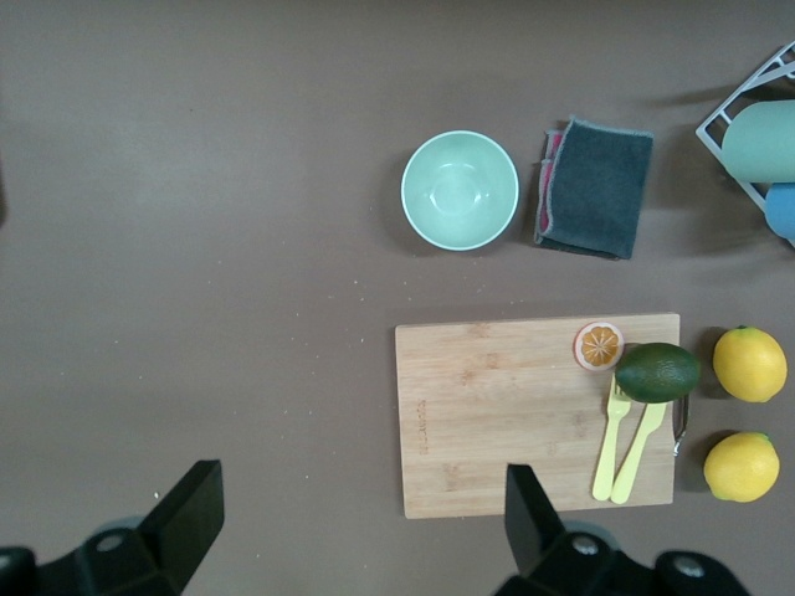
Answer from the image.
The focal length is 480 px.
The true width of the green bowl is 4.7 inches.
Measured point to point, the green bowl at (460, 191) and the cutting board at (495, 394) are 9.2 inches apart.
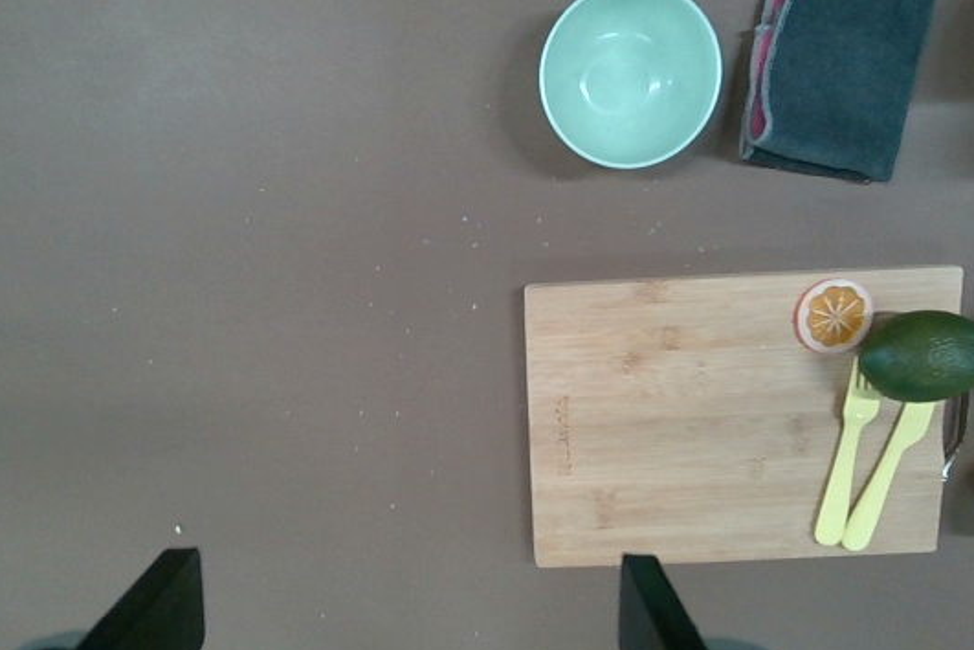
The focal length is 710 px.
Measured point to point, the green bowl at (630, 74) and the cutting board at (686, 417) are 10.4 inches apart.
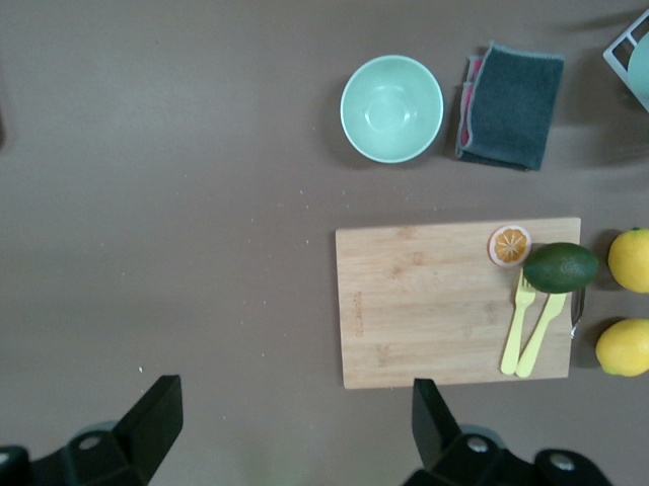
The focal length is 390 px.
Measured point to point, the cutting board at (427, 303) and the green bowl at (392, 101) are 10.7 inches apart.
